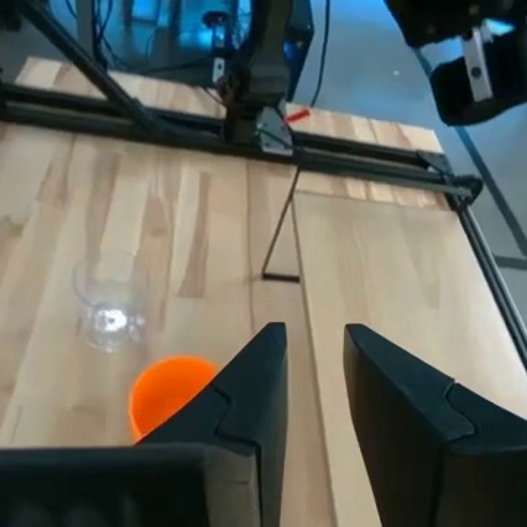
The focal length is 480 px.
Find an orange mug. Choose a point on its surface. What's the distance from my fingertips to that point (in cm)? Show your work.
Where the fingertips would meet: pixel (328, 343), depth ≈ 10.9 cm
Orange mug: pixel (174, 379), depth ≈ 42.4 cm
Forward = object depth − fingertip depth = 42.4 − 10.9 = 31.5 cm
Right of the fingertips ≈ -10.5 cm
Down from the fingertips ≈ 8.6 cm
Total distance = √(forward² + right² + down²) = √(31.5² + (-10.5)² + 8.6²) = 34.3 cm
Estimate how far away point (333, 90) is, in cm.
275.4
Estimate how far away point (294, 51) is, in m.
2.079
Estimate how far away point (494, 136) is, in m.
2.907
